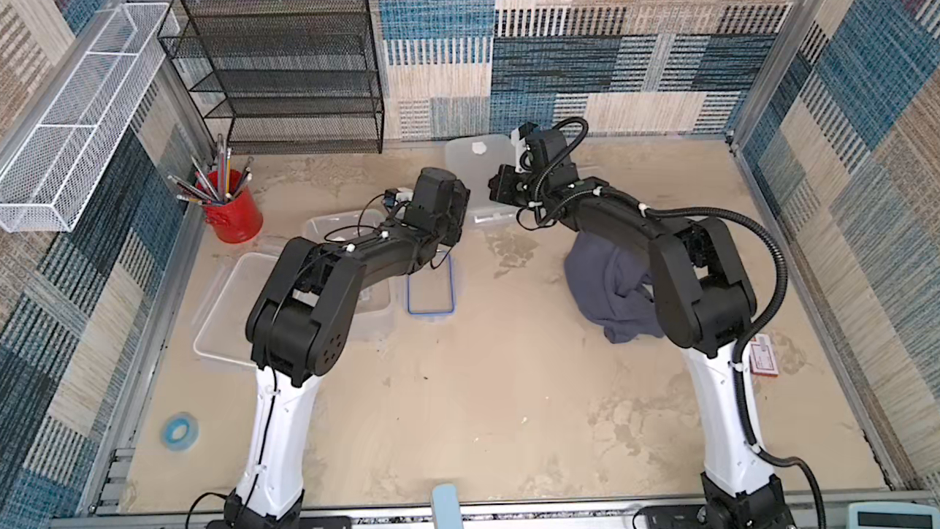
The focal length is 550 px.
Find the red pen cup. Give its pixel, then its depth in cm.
(232, 208), 101.3 cm
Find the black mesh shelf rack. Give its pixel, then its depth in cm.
(275, 64), 111.2 cm
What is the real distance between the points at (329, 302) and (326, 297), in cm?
0.5
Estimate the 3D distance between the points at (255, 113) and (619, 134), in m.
0.80
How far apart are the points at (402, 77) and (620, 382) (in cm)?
70.3
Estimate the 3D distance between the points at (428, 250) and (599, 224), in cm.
24.4
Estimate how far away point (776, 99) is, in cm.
112.9
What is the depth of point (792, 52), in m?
1.07
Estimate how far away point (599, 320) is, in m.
0.94
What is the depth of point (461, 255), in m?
1.04
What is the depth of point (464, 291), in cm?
99.5
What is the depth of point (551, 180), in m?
0.85
